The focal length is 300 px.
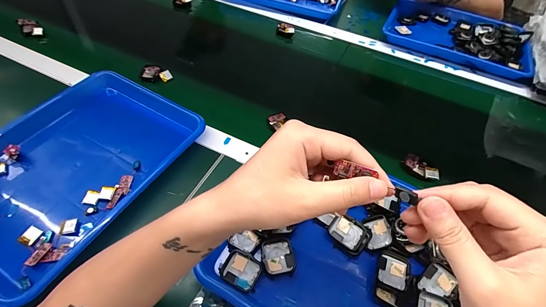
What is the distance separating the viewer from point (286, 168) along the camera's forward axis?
0.624 ft

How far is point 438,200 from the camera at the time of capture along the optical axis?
181 millimetres

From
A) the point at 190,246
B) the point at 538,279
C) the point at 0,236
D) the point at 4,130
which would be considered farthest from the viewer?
the point at 4,130

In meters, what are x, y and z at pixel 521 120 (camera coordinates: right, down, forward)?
(0.541, -0.072, 0.656)

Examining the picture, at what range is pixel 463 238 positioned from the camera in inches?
6.84

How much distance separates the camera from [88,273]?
0.851ft

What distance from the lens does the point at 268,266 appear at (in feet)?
1.148

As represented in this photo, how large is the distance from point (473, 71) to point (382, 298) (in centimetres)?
56.1

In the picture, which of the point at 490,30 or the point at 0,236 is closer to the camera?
the point at 0,236

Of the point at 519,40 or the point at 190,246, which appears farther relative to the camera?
the point at 519,40

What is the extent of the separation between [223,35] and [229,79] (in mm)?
206

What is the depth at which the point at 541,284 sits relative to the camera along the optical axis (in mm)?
159

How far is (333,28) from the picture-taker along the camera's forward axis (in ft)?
2.412

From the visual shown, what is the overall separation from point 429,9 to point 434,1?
3.1 cm

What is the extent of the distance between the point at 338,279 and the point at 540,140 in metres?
0.620

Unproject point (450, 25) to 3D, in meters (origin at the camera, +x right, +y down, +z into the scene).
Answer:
(0.455, -0.329, 0.773)

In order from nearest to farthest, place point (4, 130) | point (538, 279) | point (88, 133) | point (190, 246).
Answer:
point (538, 279) < point (190, 246) < point (4, 130) < point (88, 133)

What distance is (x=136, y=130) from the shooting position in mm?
608

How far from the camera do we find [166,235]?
0.724 feet

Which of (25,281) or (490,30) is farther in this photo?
(490,30)

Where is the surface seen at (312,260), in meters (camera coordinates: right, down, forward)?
(0.047, 0.129, 0.360)

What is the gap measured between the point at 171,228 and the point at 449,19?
34.92 inches

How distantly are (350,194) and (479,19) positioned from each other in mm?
852
